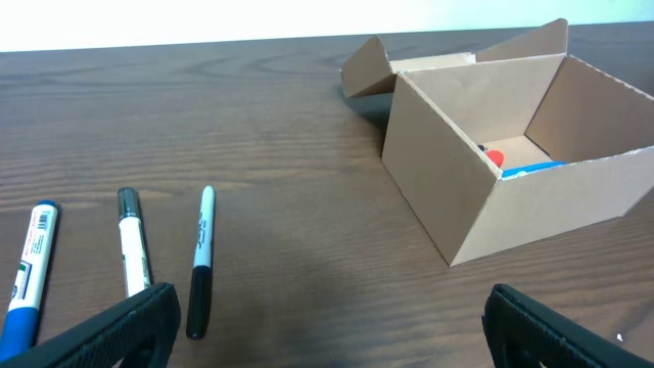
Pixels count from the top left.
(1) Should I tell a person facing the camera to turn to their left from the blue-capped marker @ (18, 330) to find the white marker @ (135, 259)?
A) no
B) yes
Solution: B
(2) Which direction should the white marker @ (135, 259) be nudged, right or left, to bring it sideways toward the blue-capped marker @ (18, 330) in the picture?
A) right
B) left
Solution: B
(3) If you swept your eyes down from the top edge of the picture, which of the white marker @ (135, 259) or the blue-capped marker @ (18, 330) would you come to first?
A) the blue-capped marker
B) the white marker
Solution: B
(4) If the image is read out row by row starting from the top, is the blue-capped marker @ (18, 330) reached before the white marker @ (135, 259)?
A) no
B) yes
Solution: A
